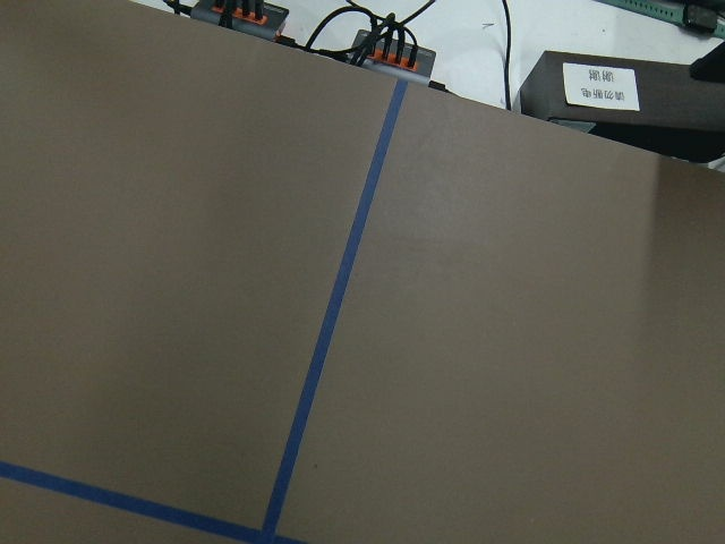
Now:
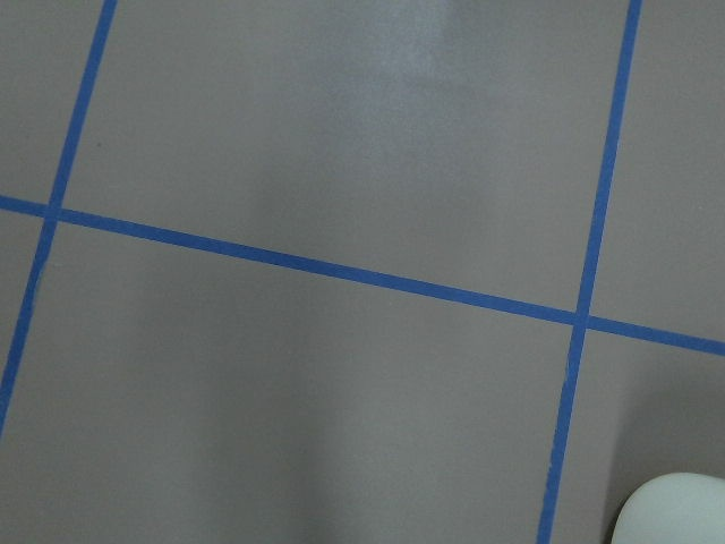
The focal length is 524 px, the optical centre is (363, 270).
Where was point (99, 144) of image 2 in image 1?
[313, 465]
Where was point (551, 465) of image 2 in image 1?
out of view
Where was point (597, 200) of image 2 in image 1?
out of view
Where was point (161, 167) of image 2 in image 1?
[375, 492]
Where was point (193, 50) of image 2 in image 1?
[407, 370]
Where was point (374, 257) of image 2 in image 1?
out of view
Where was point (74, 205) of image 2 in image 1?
[285, 533]
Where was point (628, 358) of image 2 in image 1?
out of view
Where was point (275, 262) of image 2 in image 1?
out of view
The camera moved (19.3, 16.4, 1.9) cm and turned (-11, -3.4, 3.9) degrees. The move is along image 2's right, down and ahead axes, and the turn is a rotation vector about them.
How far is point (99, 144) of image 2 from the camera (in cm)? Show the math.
In image 1: (313, 465)
Lens distortion: small
With the camera's turn undone = (313, 465) rotated by (11, 3.4, -3.9) degrees = (355, 358)
Disparity in x = 355 - 99 = 256 px
Pixels from centre = 355 - 363 = -8 px
Depth = (focal length * move right - pixels from centre * move ahead) / disparity = (524 * 19.3 - (-8) * 1.9) / 256 = (10113.2 - (-15.2)) / 256 = 10128.4 / 256 = 39.6 cm
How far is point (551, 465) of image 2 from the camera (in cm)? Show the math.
In image 1: out of view, so can't triangulate
Depth ≈ 38.6 cm
